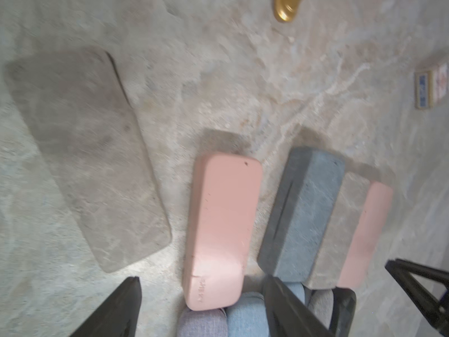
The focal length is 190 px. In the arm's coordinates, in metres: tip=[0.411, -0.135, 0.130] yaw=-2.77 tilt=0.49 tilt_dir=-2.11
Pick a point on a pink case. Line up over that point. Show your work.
Pink case: at (218, 227)
Where the gripper would land: (168, 221)
Offset right in the image ~ 0.051 m
Offset up in the image ~ -0.016 m
Image right, in the arm's axes = (cos(yaw), sin(yaw)) = (cos(-2.77), sin(-2.77)) = (-0.932, -0.363)
Image up, in the arm's axes = (-sin(yaw), cos(yaw)) = (0.363, -0.932)
Move = offset right * image right + offset up * image up = 0.051 * (-0.932, -0.363) + (-0.016) * (0.363, -0.932) = (-0.053, -0.004) m
Target = tip + move = (0.411, -0.135) + (-0.053, -0.004) = (0.358, -0.139) m
Distance to move = sqrt((-0.053)**2 + (-0.004)**2) = 0.053 m
Lined up to begin with (within 0.02 m)? 0.053 >= 0.02, so no
